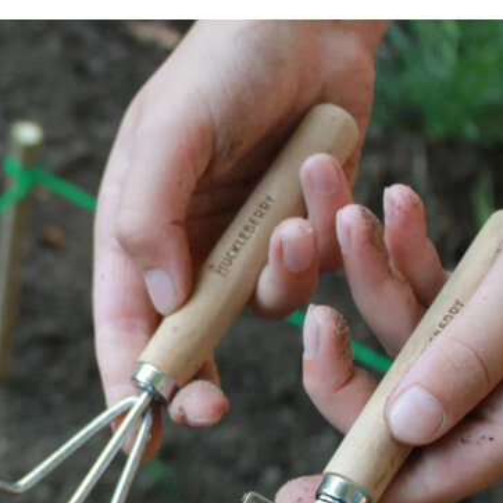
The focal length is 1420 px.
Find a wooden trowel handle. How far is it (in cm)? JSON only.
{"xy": [370, 427], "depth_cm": 45.0}
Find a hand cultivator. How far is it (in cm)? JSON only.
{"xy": [193, 321], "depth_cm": 48.4}
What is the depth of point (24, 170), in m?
0.670
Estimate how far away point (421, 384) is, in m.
0.434
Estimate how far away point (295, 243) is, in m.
0.479
